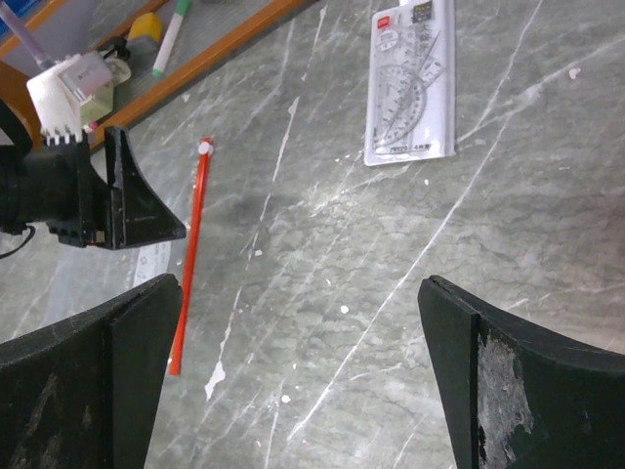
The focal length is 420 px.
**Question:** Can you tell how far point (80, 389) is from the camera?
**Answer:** 8.6 centimeters

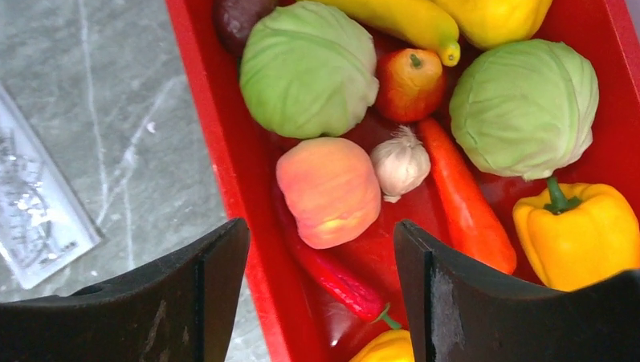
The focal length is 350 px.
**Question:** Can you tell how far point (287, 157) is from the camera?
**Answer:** 24.5 centimeters

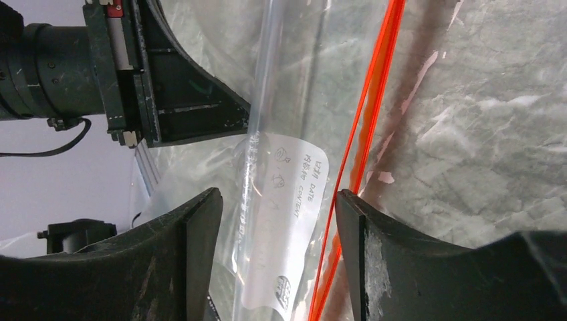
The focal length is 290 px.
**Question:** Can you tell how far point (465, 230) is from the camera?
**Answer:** 12.2 centimeters

